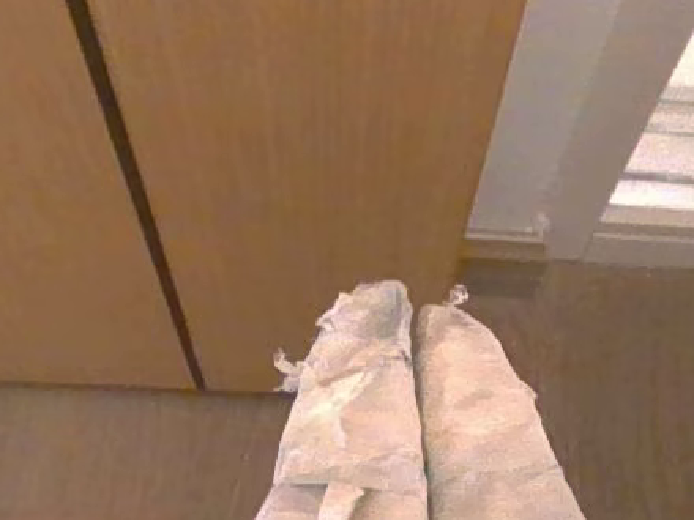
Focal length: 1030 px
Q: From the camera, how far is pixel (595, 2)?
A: Roughly 55.2 cm.
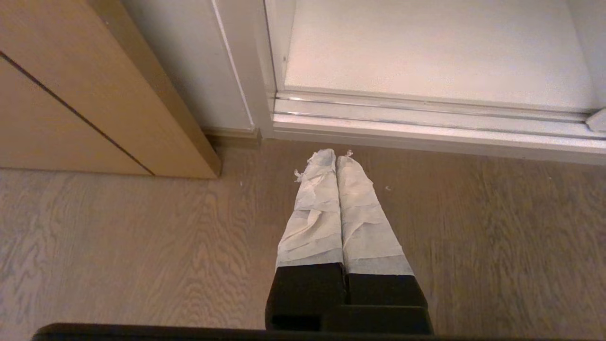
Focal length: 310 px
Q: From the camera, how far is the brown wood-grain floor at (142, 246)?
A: Roughly 72.1 cm.
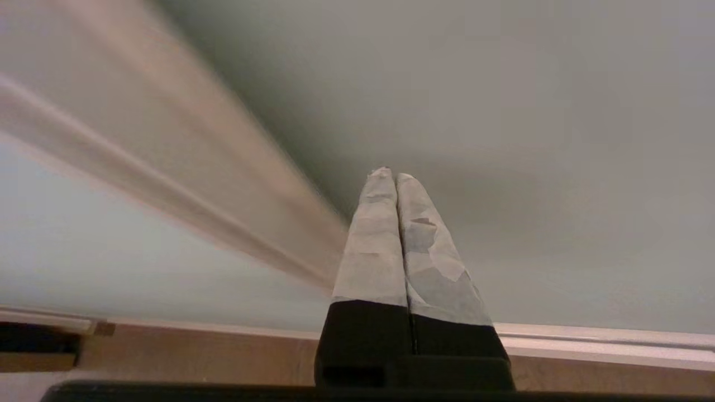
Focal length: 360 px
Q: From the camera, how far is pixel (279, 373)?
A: Roughly 84.0 cm.
